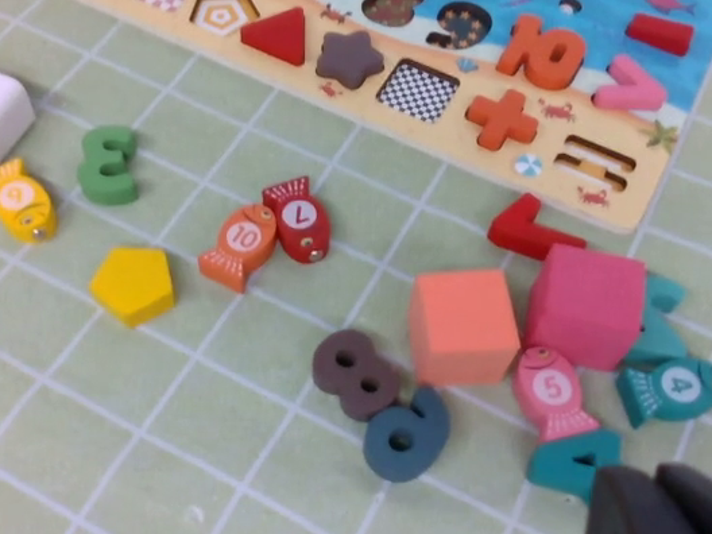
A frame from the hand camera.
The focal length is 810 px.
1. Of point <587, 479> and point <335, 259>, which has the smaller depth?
Point <587, 479>.
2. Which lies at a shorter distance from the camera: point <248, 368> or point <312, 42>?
Point <248, 368>.
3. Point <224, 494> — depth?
0.304 m.
